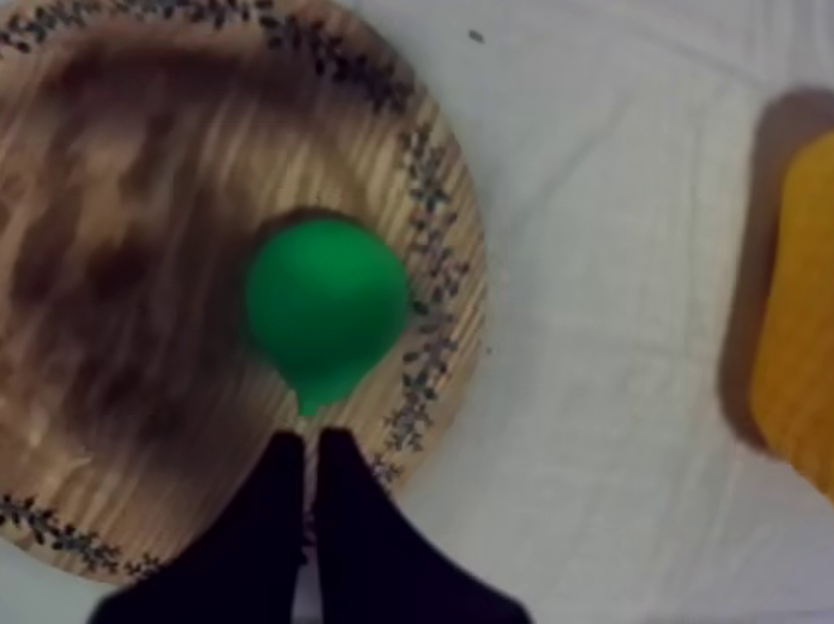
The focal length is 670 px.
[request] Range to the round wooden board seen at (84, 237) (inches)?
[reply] The depth is 11.3 in.
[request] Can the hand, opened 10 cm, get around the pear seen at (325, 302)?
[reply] yes
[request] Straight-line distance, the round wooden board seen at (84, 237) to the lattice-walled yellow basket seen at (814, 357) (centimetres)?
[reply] My estimate is 34.6 cm.
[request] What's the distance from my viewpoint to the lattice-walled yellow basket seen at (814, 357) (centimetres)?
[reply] The camera is 25.6 cm from the lattice-walled yellow basket seen at (814, 357).
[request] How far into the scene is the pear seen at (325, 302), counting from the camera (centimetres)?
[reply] It's roughly 24.6 cm from the lens.
